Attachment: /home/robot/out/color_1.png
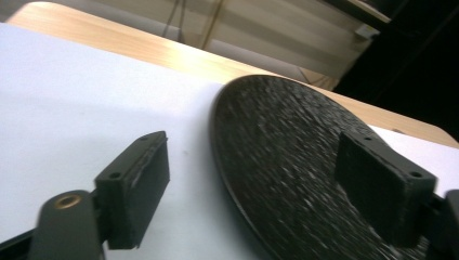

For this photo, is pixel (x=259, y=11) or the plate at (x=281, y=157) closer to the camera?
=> The plate at (x=281, y=157).
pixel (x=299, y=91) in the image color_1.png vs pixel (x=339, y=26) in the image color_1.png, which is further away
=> Pixel (x=339, y=26) in the image color_1.png.
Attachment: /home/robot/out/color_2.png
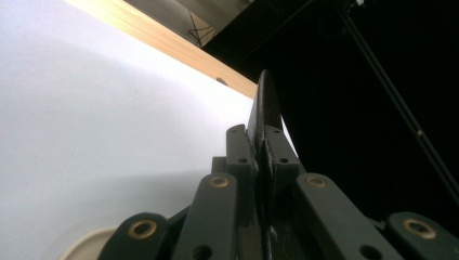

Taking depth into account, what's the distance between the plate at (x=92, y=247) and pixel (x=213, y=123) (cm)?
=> 24.6 cm.
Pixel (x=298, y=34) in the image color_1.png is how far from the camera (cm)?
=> 148.8 cm.
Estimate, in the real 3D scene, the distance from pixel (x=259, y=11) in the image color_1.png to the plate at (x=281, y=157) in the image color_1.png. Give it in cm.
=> 134.3 cm.
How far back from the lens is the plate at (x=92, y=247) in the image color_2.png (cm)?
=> 16.4 cm.
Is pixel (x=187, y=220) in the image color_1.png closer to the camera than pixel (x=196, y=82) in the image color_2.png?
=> Yes.
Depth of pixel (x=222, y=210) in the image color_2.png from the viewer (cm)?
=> 6.0 cm.
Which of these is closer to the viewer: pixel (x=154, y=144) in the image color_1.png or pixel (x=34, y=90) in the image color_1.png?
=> Pixel (x=154, y=144) in the image color_1.png.
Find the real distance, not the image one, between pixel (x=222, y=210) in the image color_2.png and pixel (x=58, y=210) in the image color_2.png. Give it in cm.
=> 15.8 cm.
